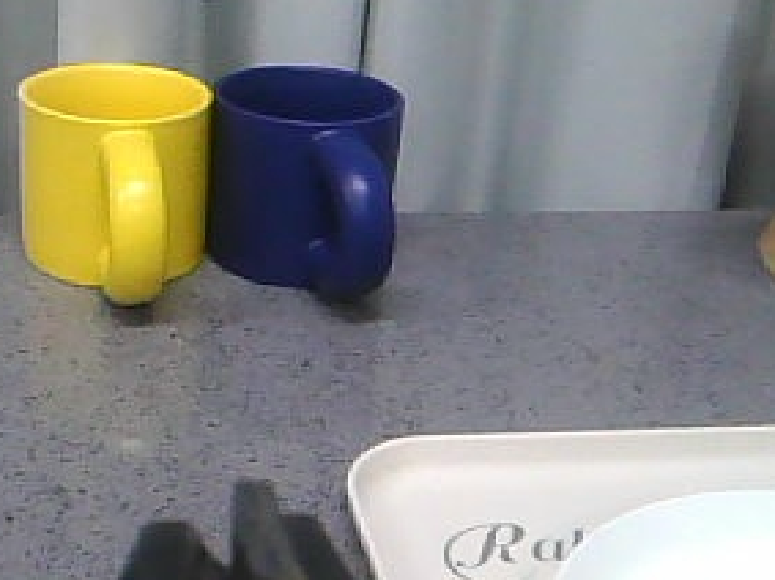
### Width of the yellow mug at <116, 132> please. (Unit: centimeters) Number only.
8.3

